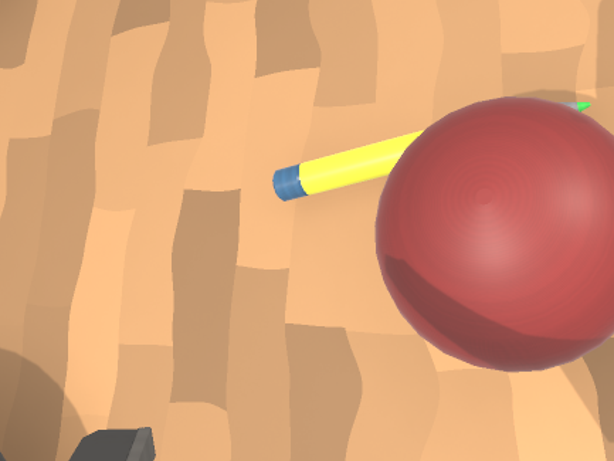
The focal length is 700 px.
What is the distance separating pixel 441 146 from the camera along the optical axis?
151 millimetres

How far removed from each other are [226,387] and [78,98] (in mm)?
137

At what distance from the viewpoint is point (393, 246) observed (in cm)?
15.6

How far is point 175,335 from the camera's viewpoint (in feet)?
0.799

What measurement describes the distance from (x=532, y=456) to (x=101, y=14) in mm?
237

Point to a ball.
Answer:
(516, 234)

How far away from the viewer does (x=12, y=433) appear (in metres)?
0.263

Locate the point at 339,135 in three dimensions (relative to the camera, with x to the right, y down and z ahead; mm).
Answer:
(11, -32, 235)

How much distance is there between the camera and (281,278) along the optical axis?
23.1cm

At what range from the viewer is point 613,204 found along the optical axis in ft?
0.455

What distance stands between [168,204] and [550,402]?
0.485 ft

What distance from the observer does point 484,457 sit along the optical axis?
19.1 cm

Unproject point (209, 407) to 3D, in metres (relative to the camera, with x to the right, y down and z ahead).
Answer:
(-0.032, 0.058, 0.231)

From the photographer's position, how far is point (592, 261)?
0.137 metres
